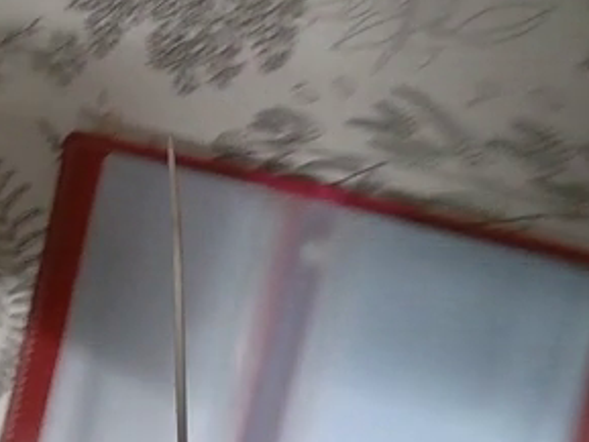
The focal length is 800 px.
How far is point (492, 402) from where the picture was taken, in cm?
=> Roughly 18.9 centimeters.
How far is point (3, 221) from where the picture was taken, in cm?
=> Roughly 24.9 centimeters.
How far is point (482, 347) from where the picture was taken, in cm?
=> Roughly 19.0 centimeters.
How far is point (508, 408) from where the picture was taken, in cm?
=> Roughly 18.8 centimeters.
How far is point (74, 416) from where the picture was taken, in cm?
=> Roughly 23.5 centimeters.
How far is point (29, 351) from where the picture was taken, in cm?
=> Roughly 24.0 centimeters.
